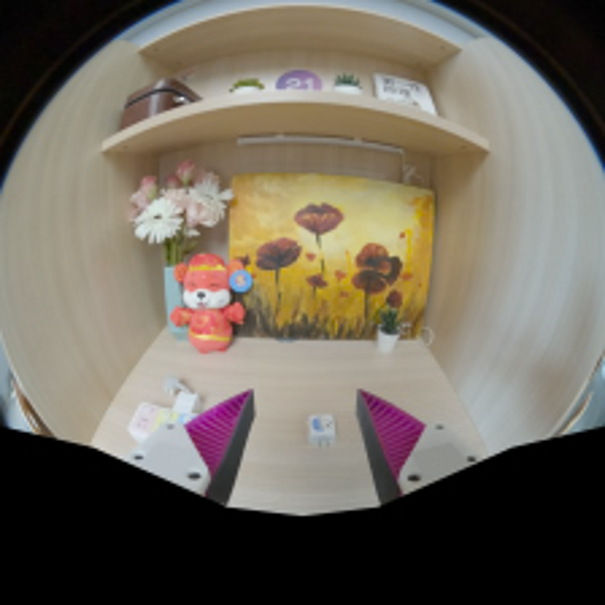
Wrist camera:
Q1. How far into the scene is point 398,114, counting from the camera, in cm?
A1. Roughly 25.1cm.

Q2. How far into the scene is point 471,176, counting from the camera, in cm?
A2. Roughly 33.7cm.

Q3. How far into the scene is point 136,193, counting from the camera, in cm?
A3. Roughly 39.2cm.

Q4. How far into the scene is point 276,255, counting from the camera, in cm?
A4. Roughly 53.8cm.

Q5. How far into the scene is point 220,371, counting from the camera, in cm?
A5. Roughly 48.4cm.

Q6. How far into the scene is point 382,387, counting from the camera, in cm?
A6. Roughly 44.9cm.

